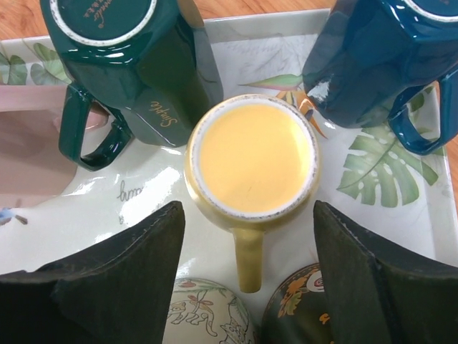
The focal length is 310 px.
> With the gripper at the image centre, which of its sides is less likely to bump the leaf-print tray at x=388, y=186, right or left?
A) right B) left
B)
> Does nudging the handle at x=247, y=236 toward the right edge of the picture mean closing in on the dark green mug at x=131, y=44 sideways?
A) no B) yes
A)
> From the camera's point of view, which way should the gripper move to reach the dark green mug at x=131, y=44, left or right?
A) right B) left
B)
